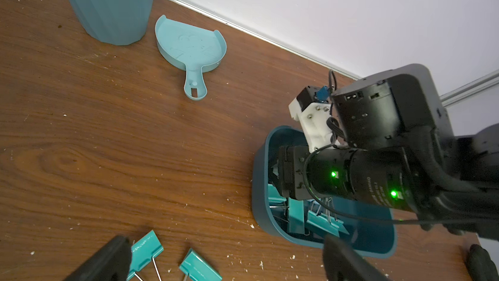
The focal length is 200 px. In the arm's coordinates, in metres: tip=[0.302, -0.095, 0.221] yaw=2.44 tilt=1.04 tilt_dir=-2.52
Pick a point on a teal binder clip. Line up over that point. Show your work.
Teal binder clip: pixel (194, 266)
Going straight down, the gripper lands at: (163, 243)
Error right in the picture ≈ 0.041 m
Error up in the picture ≈ -0.025 m
Picture right, in the arm's axes = (cos(yaw), sin(yaw)) = (cos(2.44), sin(2.44)) = (-0.764, 0.645)
Picture up, in the arm's axes = (-sin(yaw), cos(yaw)) = (-0.645, -0.764)
Move = error right × picture right + error up × picture up = 0.041 × (-0.764, 0.645) + (-0.025) × (-0.645, -0.764) = (-0.015, 0.046) m
New position = tip + move = (0.302, -0.095) + (-0.015, 0.046) = (0.287, -0.049) m
Distance to move = √((-0.015)² + 0.046²) = 0.048 m
Lined up to begin with (within 0.02 m)? 0.048 ≥ 0.02, so no
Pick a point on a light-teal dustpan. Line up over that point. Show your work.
Light-teal dustpan: pixel (192, 47)
Going straight down, the gripper lands at: (163, 243)
Error right in the picture ≈ 0.011 m
Error up in the picture ≈ 0.328 m
Picture right, in the arm's axes = (cos(yaw), sin(yaw)) = (cos(2.44), sin(2.44)) = (-0.764, 0.645)
Picture up, in the arm's axes = (-sin(yaw), cos(yaw)) = (-0.645, -0.764)
Move = error right × picture right + error up × picture up = 0.011 × (-0.764, 0.645) + 0.328 × (-0.645, -0.764) = (-0.220, -0.243) m
New position = tip + move = (0.302, -0.095) + (-0.220, -0.243) = (0.082, -0.338) m
Distance to move = √((-0.220)² + (-0.243)²) = 0.328 m
Lined up to begin with (within 0.02 m)? 0.328 ≥ 0.02, so no
